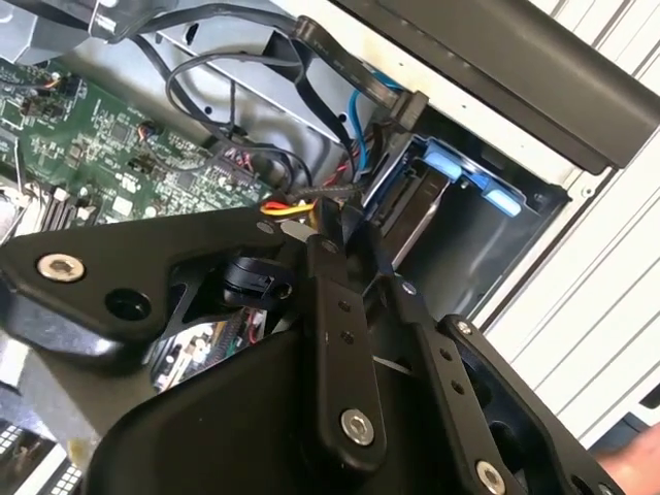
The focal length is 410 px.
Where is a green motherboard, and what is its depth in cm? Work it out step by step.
Position in the image: (80, 149)
Edge pixels: (87, 207), (142, 114)
Apparent span = √((142 − 87)² + (207 − 114)²) = 108 px
Physical span ≈ 8.8 cm
Distance = focal length × physical span ÷ apparent span = 410 × 8.8 ÷ 108 = 33.4 cm
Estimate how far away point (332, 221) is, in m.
0.138
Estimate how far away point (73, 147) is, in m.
0.310
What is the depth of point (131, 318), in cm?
7.1
